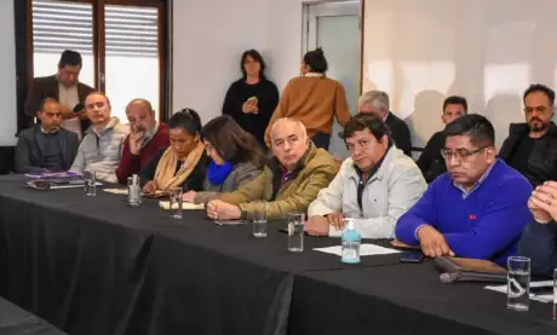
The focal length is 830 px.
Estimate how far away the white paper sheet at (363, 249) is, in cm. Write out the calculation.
Edges: (313, 250), (399, 250)
Actual size ≈ 29.5 cm
Size in pixels = 399 - 313 = 86 px
Distance from the camera = focal length × actual size / size in pixels = 830 × 29.5 / 86 = 284.7 cm
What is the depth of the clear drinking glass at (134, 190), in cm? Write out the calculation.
Edges: (135, 174), (135, 206)
Actual size ≈ 15.6 cm
Size in pixels = 206 - 174 = 32 px
Distance from the camera = focal length × actual size / size in pixels = 830 × 15.6 / 32 = 404.6 cm
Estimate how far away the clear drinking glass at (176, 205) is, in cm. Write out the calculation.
Edges: (176, 187), (176, 218)
Actual size ≈ 13.7 cm
Size in pixels = 218 - 187 = 31 px
Distance from the camera = focal length × actual size / size in pixels = 830 × 13.7 / 31 = 366.8 cm
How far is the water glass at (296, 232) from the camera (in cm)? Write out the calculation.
Edges: (296, 212), (294, 252)
Actual size ≈ 13.5 cm
Size in pixels = √((296 - 294)² + (252 - 212)²) = 40 px
Distance from the camera = focal length × actual size / size in pixels = 830 × 13.5 / 40 = 280.1 cm
